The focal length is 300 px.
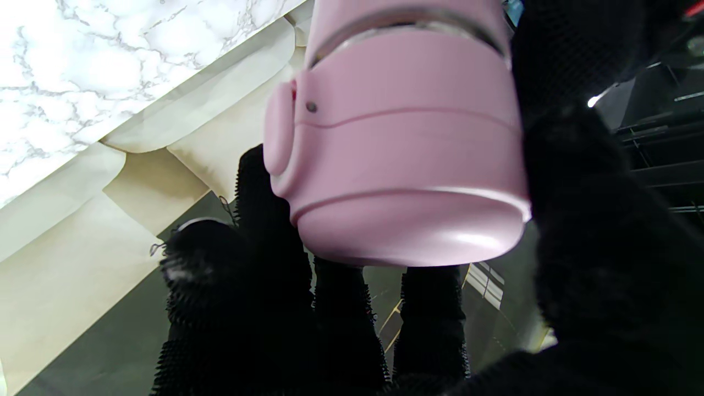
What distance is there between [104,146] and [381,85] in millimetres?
578

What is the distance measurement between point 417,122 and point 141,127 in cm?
58.7

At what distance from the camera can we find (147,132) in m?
0.520

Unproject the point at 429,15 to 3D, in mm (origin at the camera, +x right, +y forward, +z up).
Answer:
(22, 77, 48)

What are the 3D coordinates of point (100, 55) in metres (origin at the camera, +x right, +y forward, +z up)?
(-0.221, 0.269, 0.133)

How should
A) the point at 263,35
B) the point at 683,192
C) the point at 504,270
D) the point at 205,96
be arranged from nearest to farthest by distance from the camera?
the point at 205,96 < the point at 263,35 < the point at 504,270 < the point at 683,192

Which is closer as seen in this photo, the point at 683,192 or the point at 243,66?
the point at 243,66

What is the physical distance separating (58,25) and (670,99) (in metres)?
4.454

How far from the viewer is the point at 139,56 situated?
312 mm

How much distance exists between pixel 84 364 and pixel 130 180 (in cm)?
28.3

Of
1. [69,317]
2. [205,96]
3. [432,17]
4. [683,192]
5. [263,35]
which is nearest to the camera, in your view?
[432,17]

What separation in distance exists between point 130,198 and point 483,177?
58.4 centimetres

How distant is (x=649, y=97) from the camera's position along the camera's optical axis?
310.4cm

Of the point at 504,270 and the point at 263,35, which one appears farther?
the point at 504,270

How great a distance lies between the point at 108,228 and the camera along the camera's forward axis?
18.69 inches

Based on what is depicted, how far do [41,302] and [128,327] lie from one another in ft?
0.385

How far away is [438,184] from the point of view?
0.067 m

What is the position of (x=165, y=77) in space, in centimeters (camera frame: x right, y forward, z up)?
(-22.9, 38.3, 15.9)

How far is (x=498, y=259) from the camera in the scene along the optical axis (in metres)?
0.853

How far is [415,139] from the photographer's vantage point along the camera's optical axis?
0.068 m

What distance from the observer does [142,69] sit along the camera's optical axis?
33.2 cm

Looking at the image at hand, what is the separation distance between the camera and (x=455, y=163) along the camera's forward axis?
6.7cm

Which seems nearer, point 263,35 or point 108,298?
point 108,298
